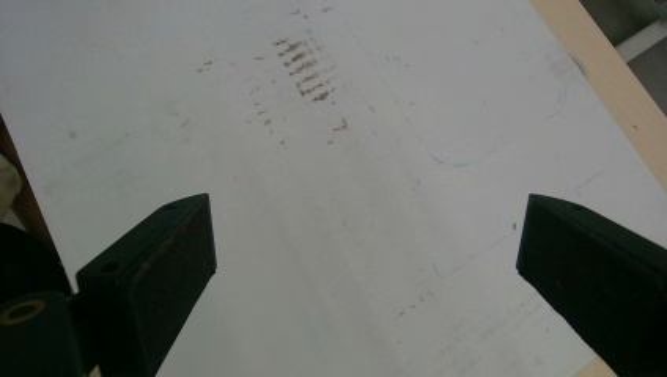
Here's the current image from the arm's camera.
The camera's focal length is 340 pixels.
Of the pair the surface at <455, 65> and the surface at <422, 346>, the one farther out is the surface at <455, 65>.
In this image, the depth of the surface at <468, 168> is roughly 31cm.
Between the surface at <96, 233> and the surface at <283, 181>, the distance is 15cm.
From the lens, the surface at <283, 181> is about 29cm away.
The distance between the lens and the surface at <96, 233> is 26cm.
The image puts the surface at <96, 22> at a depth of 30cm.
The image puts the surface at <35, 44> at a depth of 29cm.
